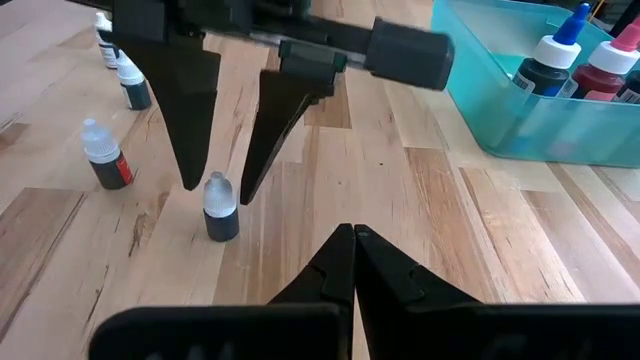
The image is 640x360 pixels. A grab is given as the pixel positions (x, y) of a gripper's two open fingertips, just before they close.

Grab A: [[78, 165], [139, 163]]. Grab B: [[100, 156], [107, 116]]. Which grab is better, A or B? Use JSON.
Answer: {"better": "A", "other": "finger_hits_object"}

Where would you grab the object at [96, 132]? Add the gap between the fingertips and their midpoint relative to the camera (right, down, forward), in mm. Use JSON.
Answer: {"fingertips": [[73, 175], [142, 154]], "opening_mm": 40, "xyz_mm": [-135, -11, 206]}

